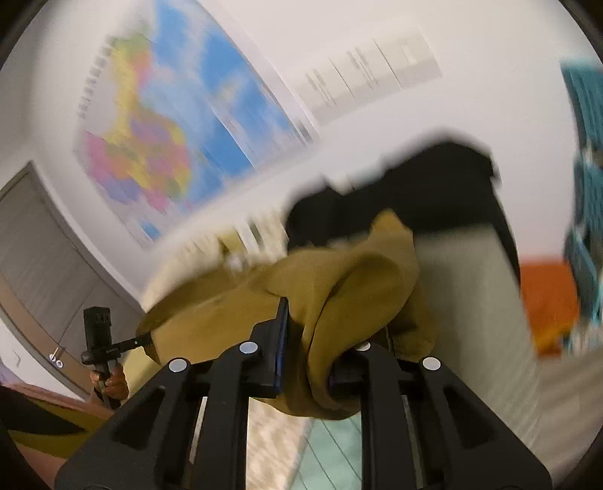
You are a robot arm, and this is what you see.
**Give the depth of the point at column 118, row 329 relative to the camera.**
1.231 metres

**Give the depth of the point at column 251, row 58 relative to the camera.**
0.389 metres

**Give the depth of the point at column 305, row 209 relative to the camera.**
0.503 metres

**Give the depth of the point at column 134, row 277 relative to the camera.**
1.268 metres

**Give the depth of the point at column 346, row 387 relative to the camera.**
0.068 metres

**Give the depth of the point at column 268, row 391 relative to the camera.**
0.067 metres

